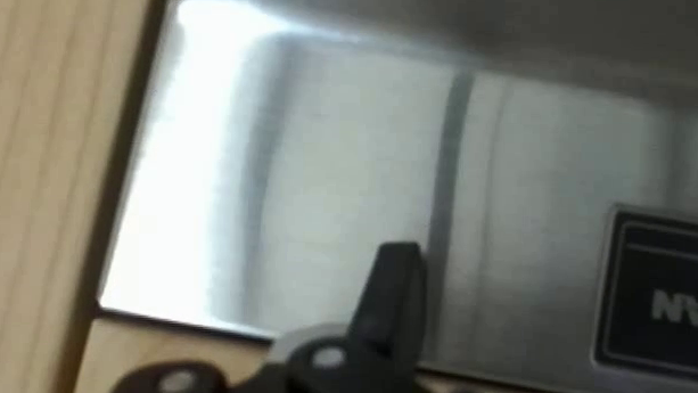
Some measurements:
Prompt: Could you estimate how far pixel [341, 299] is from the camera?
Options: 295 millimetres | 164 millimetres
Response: 164 millimetres

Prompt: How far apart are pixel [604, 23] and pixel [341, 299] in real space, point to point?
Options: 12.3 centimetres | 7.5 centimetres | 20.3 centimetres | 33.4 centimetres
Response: 7.5 centimetres

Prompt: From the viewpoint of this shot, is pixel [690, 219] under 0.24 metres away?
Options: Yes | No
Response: Yes

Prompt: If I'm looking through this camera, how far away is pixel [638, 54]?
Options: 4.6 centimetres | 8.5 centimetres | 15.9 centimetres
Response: 15.9 centimetres

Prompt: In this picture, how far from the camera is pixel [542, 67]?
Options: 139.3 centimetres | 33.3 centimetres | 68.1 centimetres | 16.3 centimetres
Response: 16.3 centimetres

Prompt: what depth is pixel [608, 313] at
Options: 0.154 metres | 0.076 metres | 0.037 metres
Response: 0.154 metres

